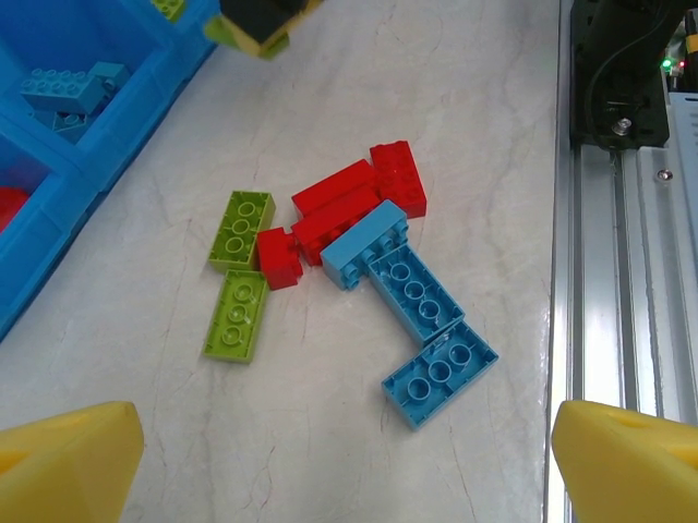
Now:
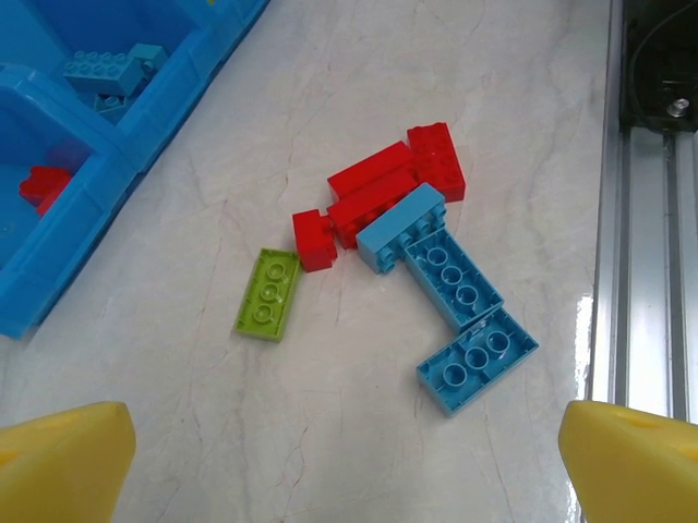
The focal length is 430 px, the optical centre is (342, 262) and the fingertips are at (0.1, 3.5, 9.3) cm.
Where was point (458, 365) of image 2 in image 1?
[422, 378]
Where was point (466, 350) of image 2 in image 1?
[429, 363]
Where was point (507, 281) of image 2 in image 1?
[468, 294]
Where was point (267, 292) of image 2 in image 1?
[235, 314]
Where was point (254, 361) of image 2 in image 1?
[220, 381]
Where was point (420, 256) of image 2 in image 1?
[384, 272]
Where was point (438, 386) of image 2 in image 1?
[403, 400]
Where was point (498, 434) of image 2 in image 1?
[463, 445]
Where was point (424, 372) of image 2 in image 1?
[389, 386]
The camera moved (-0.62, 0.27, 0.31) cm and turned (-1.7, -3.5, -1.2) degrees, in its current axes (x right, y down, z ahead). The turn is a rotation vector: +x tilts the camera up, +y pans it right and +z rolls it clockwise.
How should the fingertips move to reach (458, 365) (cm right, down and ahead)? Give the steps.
Match in image 1: (422, 378)
Lens distortion: small
With the camera's turn undone = (422, 378) rotated by (1.7, 3.5, 1.2) degrees = (446, 368)
Parallax in x = 446 - 458 = -12 px
Pixels from centre = 446 - 342 = 104 px
Depth = (focal length * move right - pixels from centre * move ahead) / parallax = (430 * (-0.62) - 104 * 0.31) / (-12) = (-266.6 - 32.24) / (-12) = -298.84 / (-12) = 24.9 cm
Right of the camera = (x - centre x) * depth / focal length = (458 - 342) * 24.9 / 430 = 6.7 cm
Down from the camera = (y - centre y) * depth / focal length = (365 - 262) * 24.9 / 430 = 6.0 cm
Offset = (right, down, depth) - fingertips = (6.7, 6.0, 24.9) - (0.1, 3.5, 9.3) = (6.6, 2.5, 15.6) cm
Between the fingers? no
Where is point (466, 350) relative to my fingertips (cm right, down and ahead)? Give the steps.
Match in image 1: (429, 363)
Lens distortion: small
With the camera's turn undone = (429, 363) rotated by (1.7, 3.5, 1.2) degrees = (454, 353)
Parallax in x = 454 - 466 = -12 px
Pixels from centre = 454 - 342 = 112 px
Depth = (focal length * move right - pixels from centre * move ahead) / parallax = (430 * (-0.62) - 112 * 0.31) / (-12) = (-266.6 - 34.72) / (-12) = -301.32 / (-12) = 25.1 cm
Right of the camera = (x - centre x) * depth / focal length = (466 - 342) * 25.1 / 430 = 7.2 cm
Down from the camera = (y - centre y) * depth / focal length = (350 - 262) * 25.1 / 430 = 5.1 cm
Offset = (right, down, depth) - fingertips = (7.2, 5.1, 25.1) - (0.1, 3.5, 9.3) = (7.1, 1.6, 15.8) cm
Between the fingers? no
